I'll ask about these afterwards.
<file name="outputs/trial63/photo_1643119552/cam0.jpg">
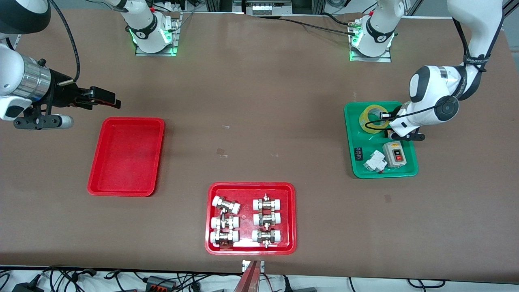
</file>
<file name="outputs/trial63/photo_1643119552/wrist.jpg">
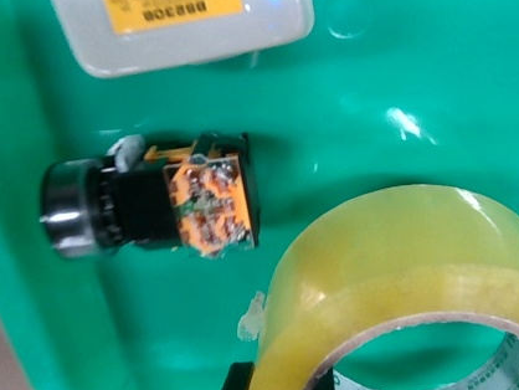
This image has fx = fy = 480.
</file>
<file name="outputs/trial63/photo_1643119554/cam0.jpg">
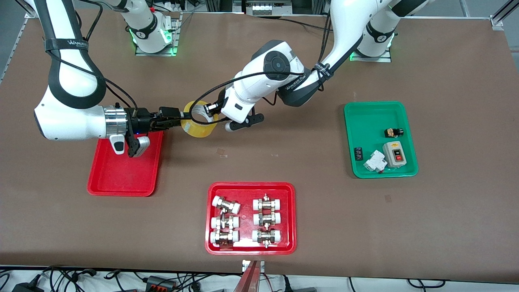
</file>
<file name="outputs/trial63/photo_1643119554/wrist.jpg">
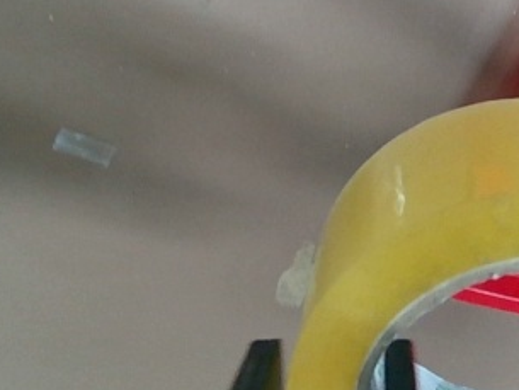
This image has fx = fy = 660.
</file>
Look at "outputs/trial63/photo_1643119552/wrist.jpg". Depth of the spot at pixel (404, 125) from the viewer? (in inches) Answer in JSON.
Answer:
{"estimate_in": 6.6}
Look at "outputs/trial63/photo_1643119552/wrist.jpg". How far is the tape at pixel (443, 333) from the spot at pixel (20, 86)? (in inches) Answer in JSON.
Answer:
{"estimate_in": 7.6}
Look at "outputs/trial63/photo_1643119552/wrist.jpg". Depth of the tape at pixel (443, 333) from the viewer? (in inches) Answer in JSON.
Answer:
{"estimate_in": 8.2}
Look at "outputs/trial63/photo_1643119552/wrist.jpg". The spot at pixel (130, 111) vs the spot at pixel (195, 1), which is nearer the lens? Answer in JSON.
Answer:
{"estimate": "spot at pixel (195, 1)"}
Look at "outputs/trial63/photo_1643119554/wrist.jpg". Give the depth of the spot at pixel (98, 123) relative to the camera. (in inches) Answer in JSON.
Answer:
{"estimate_in": 14.9}
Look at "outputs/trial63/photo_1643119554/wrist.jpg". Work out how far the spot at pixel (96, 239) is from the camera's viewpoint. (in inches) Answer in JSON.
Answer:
{"estimate_in": 16.3}
